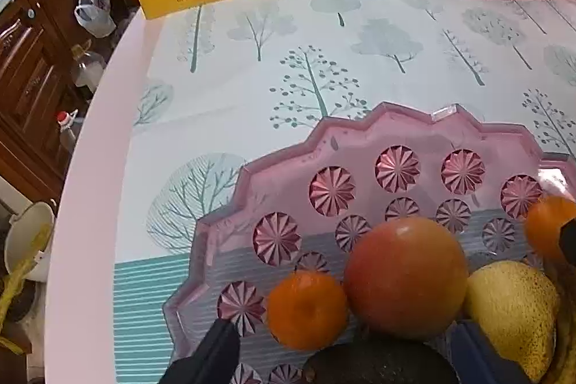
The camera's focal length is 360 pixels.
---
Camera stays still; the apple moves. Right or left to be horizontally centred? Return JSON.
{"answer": "left"}
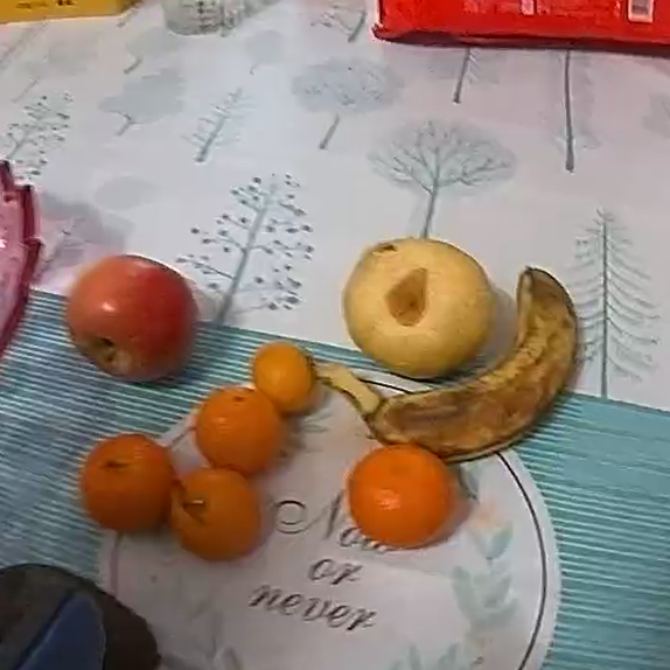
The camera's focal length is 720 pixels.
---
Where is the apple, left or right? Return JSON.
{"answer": "left"}
